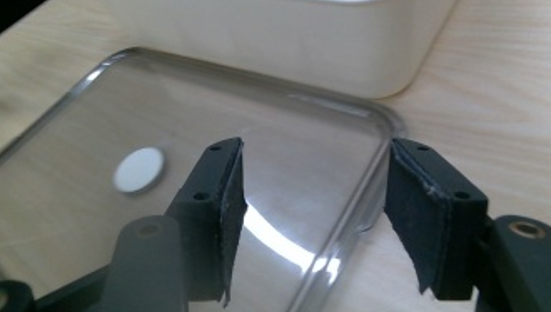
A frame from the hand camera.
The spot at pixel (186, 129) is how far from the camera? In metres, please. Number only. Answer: 0.261
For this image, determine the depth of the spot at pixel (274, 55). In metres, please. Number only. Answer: 0.240
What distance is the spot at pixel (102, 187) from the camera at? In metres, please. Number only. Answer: 0.251
